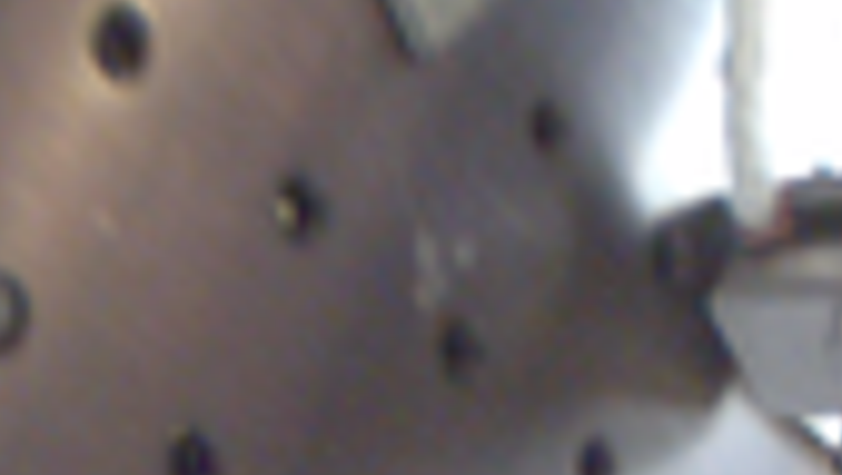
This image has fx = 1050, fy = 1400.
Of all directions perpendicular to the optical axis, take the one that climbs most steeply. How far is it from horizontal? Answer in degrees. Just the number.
29
